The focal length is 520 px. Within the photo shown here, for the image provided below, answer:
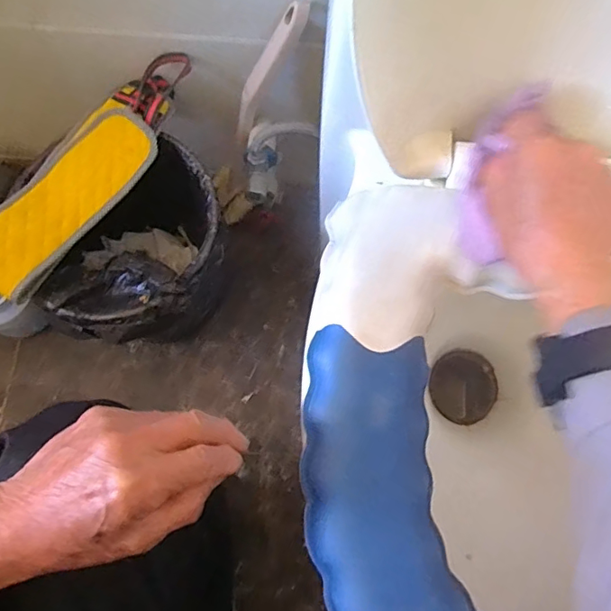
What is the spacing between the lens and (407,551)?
14.02 inches

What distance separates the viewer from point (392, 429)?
0.37 meters

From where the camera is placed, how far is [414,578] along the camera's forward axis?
0.35 metres

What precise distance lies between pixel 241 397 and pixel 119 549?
0.49 m

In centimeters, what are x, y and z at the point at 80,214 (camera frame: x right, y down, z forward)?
(-25.2, -10.2, 57.0)

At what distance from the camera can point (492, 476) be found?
1.775 ft

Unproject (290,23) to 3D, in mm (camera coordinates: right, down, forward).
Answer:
(-15, -292, 527)

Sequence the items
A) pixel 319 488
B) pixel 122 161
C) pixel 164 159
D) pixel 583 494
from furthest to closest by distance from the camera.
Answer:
pixel 164 159, pixel 122 161, pixel 319 488, pixel 583 494

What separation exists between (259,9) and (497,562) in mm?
599

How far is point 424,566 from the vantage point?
0.36 meters

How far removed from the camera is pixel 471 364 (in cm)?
61.2

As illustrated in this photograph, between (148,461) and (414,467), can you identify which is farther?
(414,467)

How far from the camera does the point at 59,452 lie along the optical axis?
30.9 centimetres

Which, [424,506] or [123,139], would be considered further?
[123,139]

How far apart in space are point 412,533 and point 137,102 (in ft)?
1.78

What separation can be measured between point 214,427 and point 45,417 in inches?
5.76

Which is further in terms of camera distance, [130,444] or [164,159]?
[164,159]

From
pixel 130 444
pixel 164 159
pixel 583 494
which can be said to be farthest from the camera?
pixel 164 159

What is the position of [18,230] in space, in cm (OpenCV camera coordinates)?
(-30.7, -8.1, 54.5)

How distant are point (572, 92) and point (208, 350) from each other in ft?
1.96

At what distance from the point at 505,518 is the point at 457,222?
30.1cm

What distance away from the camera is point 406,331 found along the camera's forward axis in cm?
39.0

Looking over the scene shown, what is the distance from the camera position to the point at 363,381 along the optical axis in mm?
376
